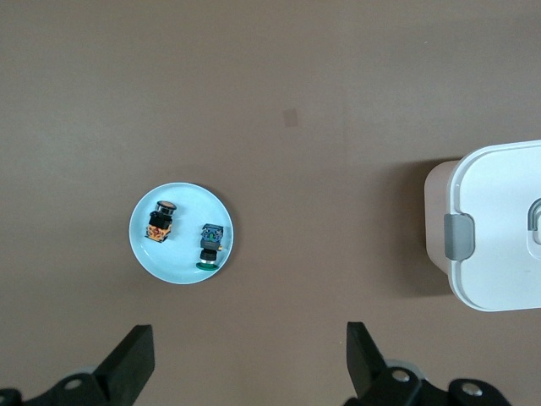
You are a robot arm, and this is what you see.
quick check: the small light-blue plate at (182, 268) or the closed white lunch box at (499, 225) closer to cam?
The closed white lunch box is the nearer one.
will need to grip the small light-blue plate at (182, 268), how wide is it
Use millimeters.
The small light-blue plate at (182, 268): about 187 millimeters.
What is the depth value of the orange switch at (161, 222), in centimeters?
That's 56.3 centimeters.
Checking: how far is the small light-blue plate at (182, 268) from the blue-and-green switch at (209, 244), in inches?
Roughly 3.2 inches in a straight line.
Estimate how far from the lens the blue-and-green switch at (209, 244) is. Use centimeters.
Looks like 56.9 centimeters.
